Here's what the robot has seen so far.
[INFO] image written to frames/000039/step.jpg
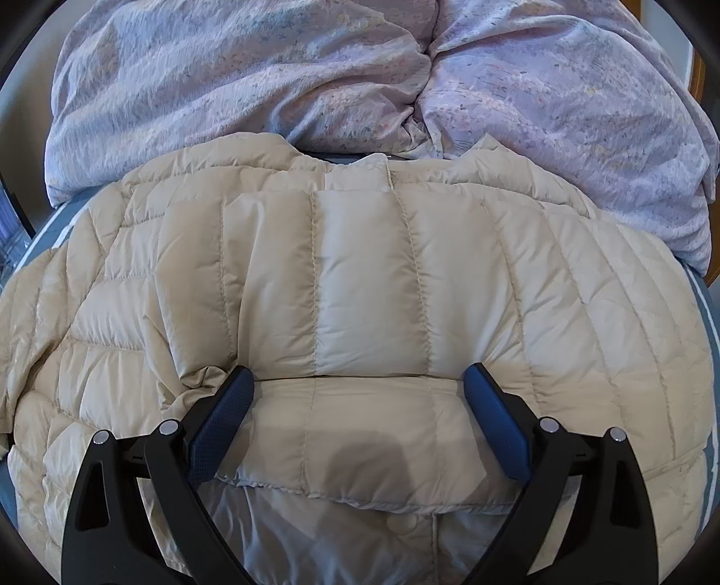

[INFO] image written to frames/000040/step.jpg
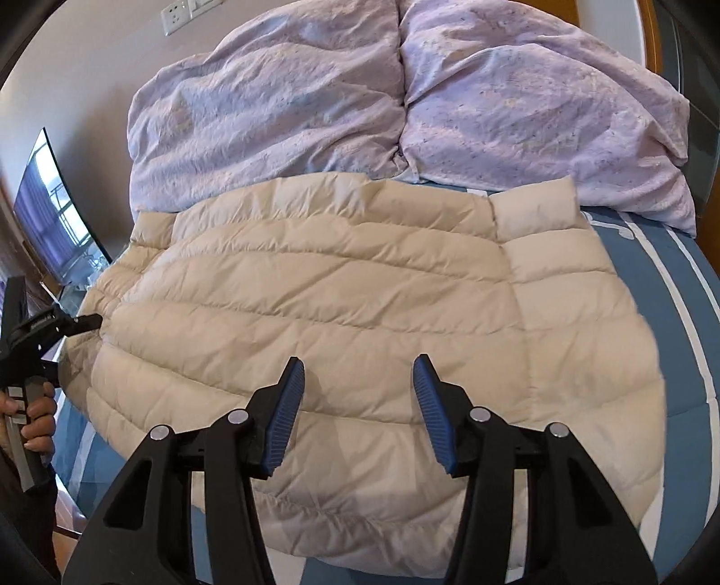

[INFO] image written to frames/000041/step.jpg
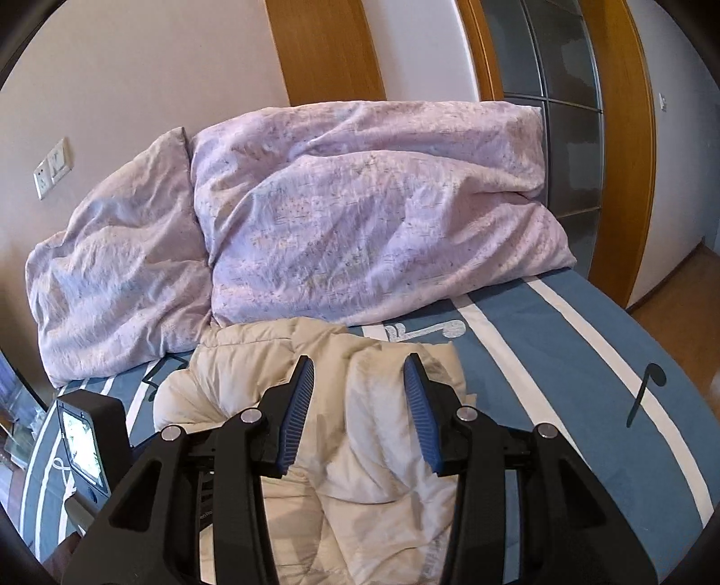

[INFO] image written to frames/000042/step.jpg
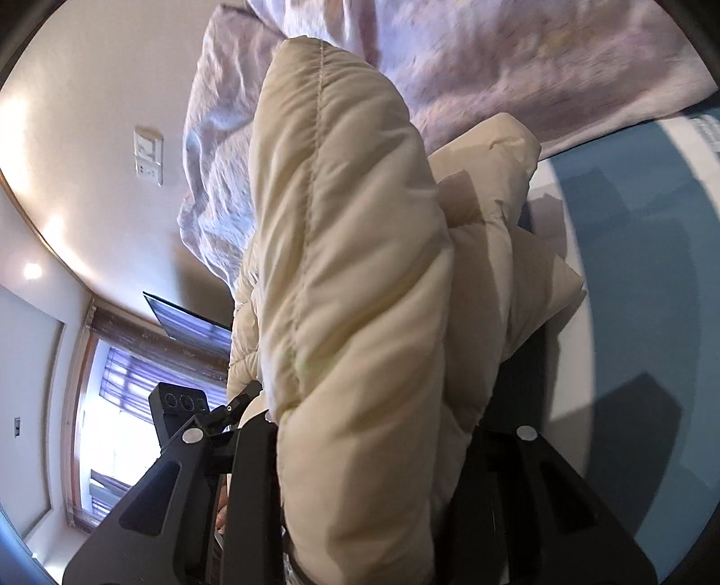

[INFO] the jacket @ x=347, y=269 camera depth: 5.3 cm
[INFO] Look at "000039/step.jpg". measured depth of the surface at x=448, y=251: 11.8 cm
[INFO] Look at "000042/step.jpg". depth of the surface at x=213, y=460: 6.6 cm
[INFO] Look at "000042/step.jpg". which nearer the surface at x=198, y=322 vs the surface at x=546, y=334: the surface at x=546, y=334
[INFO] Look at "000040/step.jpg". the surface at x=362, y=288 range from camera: 15.4 cm
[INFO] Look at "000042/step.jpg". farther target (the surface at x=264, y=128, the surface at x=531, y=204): the surface at x=531, y=204
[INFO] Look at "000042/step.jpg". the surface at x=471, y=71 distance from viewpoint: 13.3 cm
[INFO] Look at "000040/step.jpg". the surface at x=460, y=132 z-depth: 31.5 cm
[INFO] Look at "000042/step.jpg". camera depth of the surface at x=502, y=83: 12.9 cm
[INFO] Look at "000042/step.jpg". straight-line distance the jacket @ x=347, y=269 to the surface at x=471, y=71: 18.6 cm
